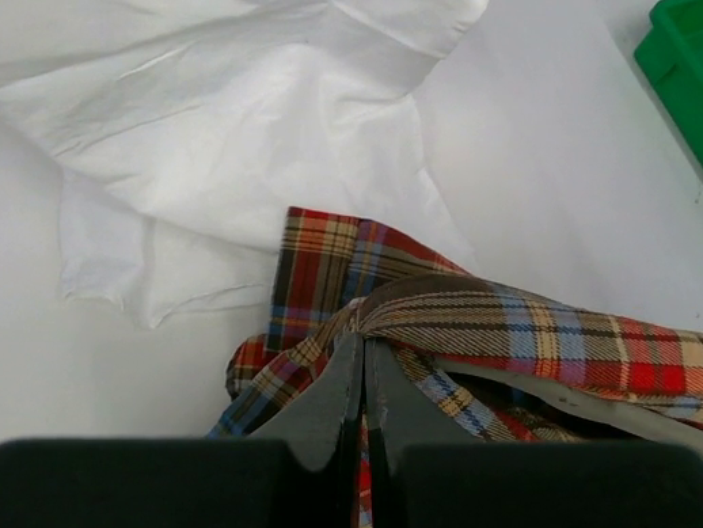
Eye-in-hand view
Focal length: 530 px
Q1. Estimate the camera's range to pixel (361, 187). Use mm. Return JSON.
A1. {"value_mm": 433}

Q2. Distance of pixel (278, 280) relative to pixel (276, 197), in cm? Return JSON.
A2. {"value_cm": 6.1}

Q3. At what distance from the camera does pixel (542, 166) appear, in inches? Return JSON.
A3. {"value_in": 20.4}

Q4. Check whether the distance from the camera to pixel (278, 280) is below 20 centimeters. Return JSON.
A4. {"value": false}

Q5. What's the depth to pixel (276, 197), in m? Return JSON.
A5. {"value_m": 0.392}

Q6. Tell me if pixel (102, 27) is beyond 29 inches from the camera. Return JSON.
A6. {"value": false}

